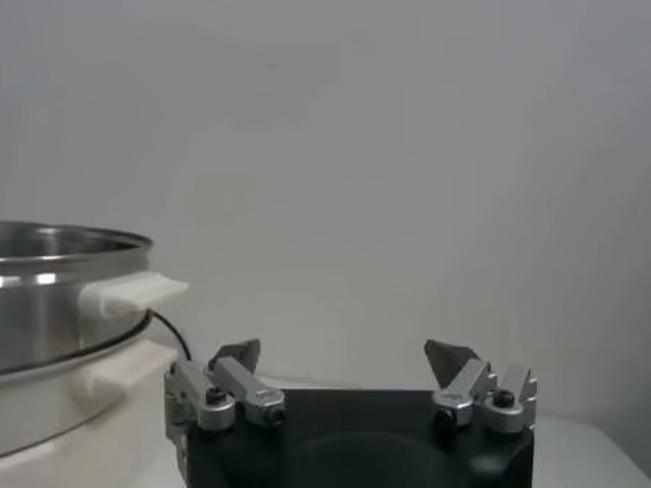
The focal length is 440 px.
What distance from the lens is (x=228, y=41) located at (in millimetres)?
622

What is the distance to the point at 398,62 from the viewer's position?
57.8 cm

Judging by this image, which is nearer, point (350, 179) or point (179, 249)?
point (350, 179)

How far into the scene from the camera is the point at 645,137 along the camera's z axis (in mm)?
522

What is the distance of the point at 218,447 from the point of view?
0.417 feet

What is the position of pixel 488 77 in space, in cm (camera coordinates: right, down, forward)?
(20.9, -21.3, 55.6)

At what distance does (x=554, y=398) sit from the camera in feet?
1.86

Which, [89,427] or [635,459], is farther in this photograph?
[635,459]

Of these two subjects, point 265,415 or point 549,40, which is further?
point 549,40

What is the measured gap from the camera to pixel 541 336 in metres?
0.57

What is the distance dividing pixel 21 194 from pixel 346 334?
0.58 metres

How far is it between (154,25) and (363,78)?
1.070 feet

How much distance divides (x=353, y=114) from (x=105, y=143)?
0.39m

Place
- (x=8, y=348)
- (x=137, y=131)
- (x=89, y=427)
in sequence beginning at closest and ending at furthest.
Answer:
(x=8, y=348) → (x=89, y=427) → (x=137, y=131)

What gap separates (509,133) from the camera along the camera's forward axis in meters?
0.56

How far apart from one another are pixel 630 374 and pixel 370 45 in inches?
21.38

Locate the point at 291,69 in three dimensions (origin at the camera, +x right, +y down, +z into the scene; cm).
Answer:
(-4.8, -24.4, 60.9)

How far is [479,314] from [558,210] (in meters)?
0.17

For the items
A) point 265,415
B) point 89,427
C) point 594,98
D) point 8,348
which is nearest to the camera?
point 265,415

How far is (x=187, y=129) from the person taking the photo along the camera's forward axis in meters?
0.65

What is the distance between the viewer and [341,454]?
0.403 feet

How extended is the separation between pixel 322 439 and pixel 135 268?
27.7cm

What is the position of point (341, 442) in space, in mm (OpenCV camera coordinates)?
(5, 59, 129)
